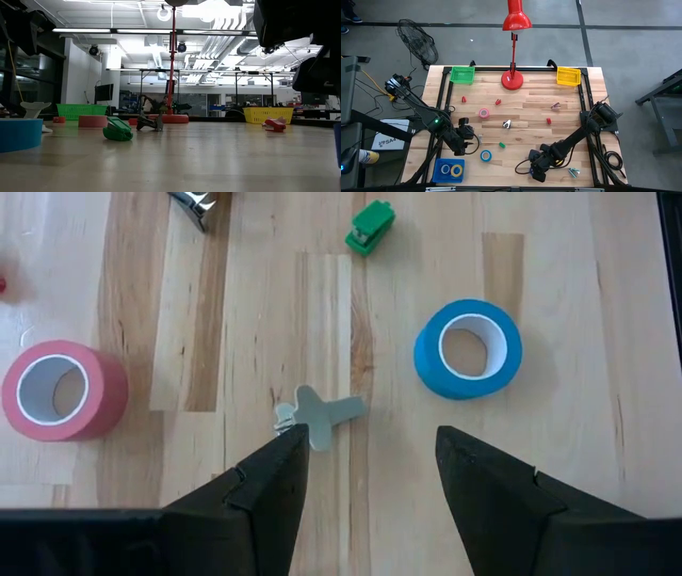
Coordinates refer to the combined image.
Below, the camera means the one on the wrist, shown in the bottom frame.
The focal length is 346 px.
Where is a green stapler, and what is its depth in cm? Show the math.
Location: (371, 225)
Edges: (356, 215), (382, 235)
Size in pixels = √((382 − 356)² + (235 − 215)²) = 33 px
Physical size ≈ 2.2 cm
Distance = focal length × physical size / size in pixels = 346 × 2.2 / 33 = 23.1 cm
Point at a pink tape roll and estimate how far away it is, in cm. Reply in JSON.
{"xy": [62, 391], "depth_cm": 22.9}
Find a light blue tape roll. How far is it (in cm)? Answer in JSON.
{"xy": [468, 349], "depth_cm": 23.7}
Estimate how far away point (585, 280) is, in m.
0.247
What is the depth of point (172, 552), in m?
0.036
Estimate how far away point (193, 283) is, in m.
0.242
